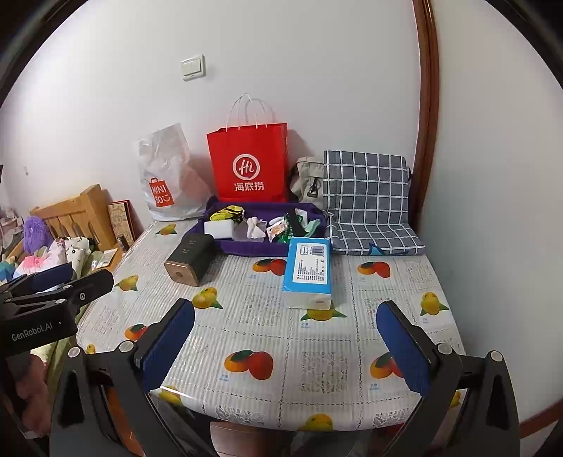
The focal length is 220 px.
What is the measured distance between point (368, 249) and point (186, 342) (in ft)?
1.492

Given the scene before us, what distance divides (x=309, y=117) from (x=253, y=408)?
30.37 inches

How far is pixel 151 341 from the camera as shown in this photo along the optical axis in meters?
0.068

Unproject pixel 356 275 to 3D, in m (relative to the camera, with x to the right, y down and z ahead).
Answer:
(0.160, 0.083, 0.467)

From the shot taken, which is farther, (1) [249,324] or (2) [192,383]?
(1) [249,324]

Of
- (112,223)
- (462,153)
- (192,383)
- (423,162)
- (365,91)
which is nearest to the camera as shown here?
(192,383)

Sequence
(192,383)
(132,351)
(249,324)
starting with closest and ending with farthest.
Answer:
(132,351), (192,383), (249,324)

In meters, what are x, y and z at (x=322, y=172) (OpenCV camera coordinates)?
(0.108, -0.198, 0.617)

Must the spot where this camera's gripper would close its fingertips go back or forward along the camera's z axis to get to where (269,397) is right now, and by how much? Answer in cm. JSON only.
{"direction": "forward", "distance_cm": 14.1}

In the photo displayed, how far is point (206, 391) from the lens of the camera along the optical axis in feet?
0.895

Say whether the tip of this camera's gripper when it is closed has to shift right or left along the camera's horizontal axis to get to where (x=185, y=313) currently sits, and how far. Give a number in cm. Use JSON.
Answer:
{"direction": "left", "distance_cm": 5.1}

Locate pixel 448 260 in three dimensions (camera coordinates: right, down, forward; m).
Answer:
(0.515, 0.067, 0.544)

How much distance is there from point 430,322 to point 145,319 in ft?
1.980

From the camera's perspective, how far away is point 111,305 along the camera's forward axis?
1.301 feet

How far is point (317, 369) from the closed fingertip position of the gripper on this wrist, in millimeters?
255

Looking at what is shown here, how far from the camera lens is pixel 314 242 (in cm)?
47.8

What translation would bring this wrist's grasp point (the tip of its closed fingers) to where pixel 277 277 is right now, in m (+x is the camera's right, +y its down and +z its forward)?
(-0.020, 0.050, 0.353)

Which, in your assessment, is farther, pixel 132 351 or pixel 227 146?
pixel 227 146

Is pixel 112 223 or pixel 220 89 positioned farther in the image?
pixel 112 223

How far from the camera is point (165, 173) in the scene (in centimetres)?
55.7

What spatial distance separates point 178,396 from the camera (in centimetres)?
25.9

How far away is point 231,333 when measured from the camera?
36.6 centimetres

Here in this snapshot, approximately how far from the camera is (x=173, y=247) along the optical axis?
57.6cm

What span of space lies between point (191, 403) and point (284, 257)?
38.7 centimetres

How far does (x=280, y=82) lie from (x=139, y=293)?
2.419 ft

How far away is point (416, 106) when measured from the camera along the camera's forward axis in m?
0.554

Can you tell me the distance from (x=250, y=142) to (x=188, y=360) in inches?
22.28
